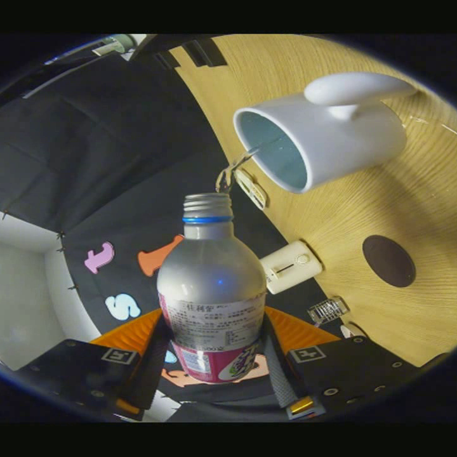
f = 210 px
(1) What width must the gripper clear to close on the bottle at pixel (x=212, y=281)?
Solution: 58 mm
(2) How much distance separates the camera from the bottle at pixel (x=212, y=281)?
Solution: 97 mm
